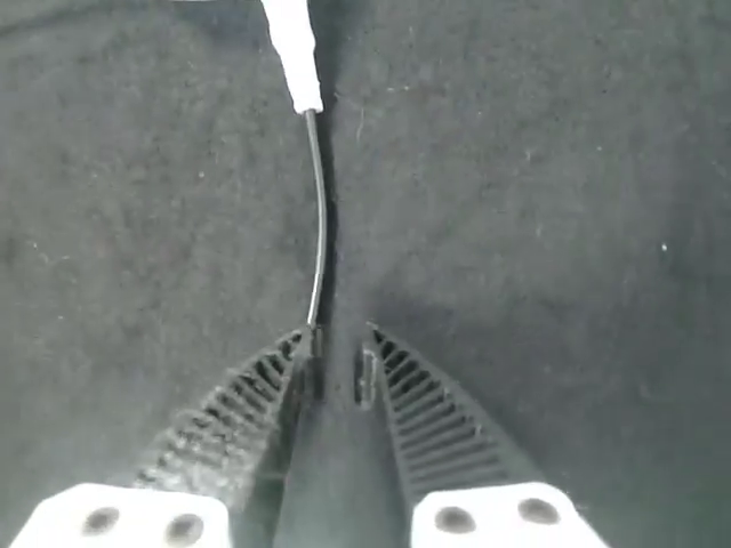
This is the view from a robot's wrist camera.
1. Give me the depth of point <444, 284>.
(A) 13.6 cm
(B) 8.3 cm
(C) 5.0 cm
A
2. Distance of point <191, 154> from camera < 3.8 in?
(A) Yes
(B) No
B
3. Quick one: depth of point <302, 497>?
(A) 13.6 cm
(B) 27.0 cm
A
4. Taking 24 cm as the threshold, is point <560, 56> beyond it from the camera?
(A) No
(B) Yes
A
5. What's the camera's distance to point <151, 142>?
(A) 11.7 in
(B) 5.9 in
B
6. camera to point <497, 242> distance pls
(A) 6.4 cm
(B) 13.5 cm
B
